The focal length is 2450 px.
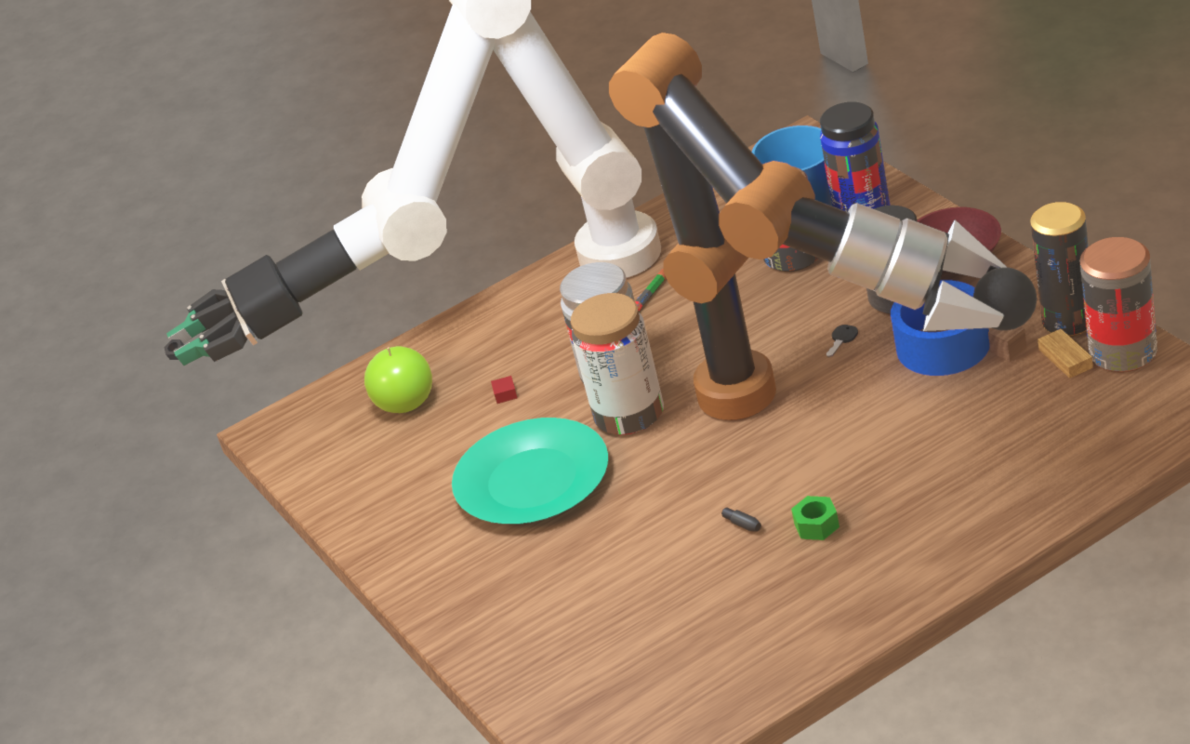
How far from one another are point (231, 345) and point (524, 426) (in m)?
0.323

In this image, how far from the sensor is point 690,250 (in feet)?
7.717

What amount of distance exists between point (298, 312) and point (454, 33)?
13.35 inches

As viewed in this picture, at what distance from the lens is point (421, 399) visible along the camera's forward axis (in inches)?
101.03

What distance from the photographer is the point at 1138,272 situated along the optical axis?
7.651 ft

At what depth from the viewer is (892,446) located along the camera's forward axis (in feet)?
7.833

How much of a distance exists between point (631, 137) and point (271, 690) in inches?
57.42

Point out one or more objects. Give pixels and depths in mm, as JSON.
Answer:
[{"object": "block", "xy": [1008, 342], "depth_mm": 2439}, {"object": "jar", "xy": [853, 156], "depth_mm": 2596}]

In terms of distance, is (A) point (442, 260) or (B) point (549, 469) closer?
(B) point (549, 469)

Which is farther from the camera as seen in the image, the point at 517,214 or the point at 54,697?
the point at 517,214

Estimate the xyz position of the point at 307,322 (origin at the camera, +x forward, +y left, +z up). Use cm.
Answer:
(436.6, 51.2, 8.9)

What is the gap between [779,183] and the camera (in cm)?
217.7

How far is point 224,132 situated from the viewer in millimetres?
4952

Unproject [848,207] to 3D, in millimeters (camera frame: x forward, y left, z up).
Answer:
(2640, -273, 177)

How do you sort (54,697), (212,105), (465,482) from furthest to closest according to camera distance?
(212,105) → (54,697) → (465,482)

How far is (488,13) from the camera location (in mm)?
2467

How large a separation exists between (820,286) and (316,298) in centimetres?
195.3

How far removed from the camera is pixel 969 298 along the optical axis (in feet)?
7.102
